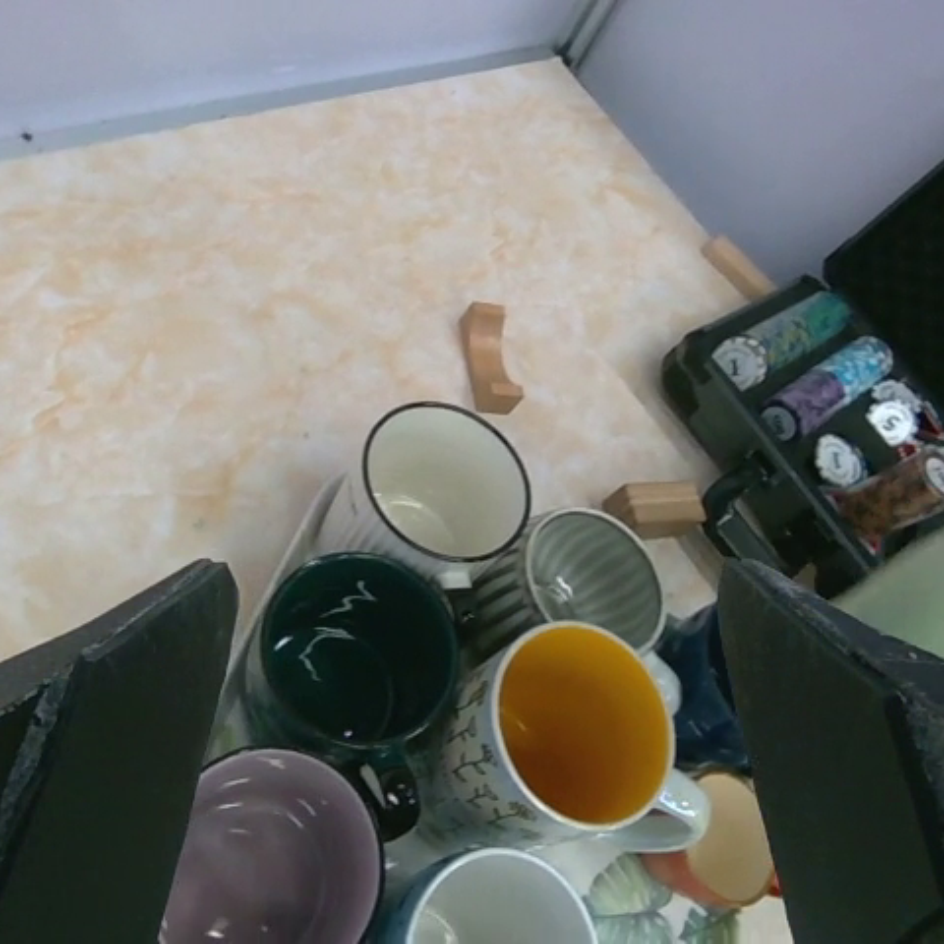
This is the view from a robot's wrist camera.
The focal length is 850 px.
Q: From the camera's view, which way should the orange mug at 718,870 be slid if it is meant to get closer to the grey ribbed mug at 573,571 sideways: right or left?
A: Left
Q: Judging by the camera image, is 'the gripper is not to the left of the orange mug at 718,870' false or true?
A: False
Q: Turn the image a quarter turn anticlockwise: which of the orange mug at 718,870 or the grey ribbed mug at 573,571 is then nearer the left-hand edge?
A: The grey ribbed mug
